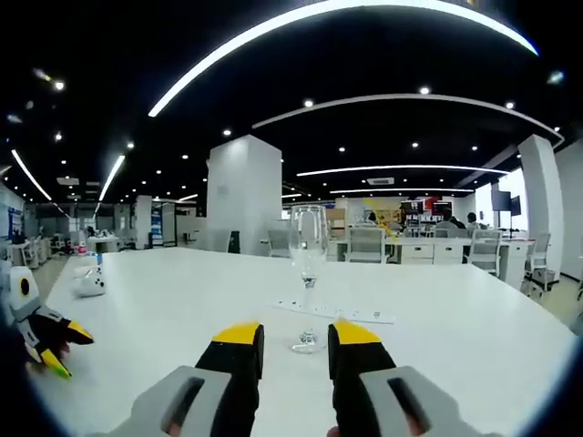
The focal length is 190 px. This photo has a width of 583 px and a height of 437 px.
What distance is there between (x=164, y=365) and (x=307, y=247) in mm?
270

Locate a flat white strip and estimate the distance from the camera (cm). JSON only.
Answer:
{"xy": [337, 312], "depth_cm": 38.6}

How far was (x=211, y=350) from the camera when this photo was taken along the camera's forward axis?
64 mm

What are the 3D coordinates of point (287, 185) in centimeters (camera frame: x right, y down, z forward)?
(-15.5, -111.2, 448.6)

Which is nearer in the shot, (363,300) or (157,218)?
(363,300)

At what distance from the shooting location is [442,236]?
247.9 cm

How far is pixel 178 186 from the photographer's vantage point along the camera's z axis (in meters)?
4.479

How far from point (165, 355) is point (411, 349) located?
14.70 inches

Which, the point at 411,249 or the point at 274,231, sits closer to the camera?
the point at 411,249

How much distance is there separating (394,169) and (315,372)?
513.9 cm

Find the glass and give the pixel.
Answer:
(308, 273)

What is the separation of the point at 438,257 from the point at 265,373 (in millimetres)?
2079

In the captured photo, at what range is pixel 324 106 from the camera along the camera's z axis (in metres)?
2.388

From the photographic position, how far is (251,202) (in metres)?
2.609

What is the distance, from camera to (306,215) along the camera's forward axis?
25.5cm

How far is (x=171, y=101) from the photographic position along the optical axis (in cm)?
169.2

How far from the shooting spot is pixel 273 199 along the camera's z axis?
3.048m

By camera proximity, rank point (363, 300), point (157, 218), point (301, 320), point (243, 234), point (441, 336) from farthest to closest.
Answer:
point (157, 218), point (243, 234), point (363, 300), point (301, 320), point (441, 336)

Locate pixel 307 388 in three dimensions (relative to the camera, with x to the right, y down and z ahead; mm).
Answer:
(16, 184, 172)
